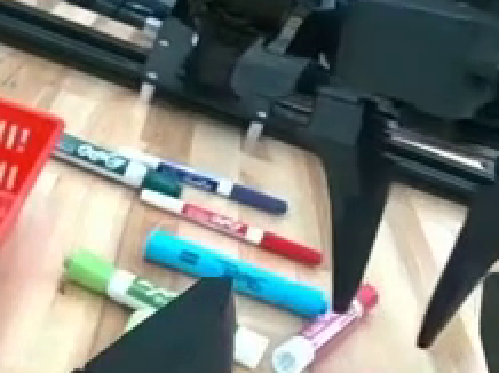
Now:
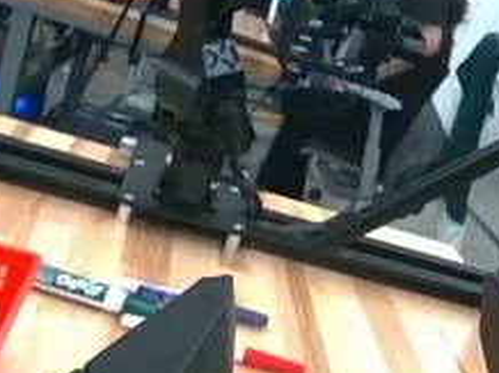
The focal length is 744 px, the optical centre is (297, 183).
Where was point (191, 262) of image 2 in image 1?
[212, 145]
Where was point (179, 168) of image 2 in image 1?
[205, 51]
